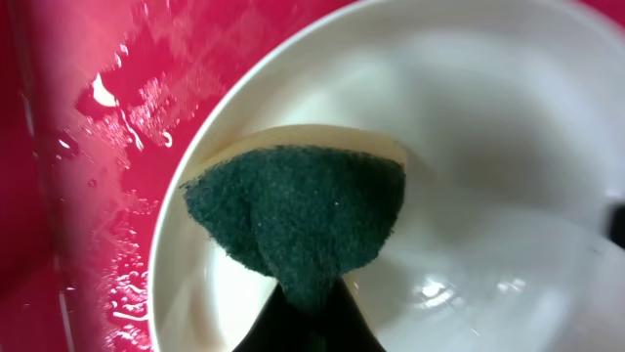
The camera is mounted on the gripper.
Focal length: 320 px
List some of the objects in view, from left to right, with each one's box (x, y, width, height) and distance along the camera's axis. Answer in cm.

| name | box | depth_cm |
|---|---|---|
| red tray | [0, 0, 352, 352] | 9.7 |
| white plate | [148, 0, 477, 352] | 10.9 |

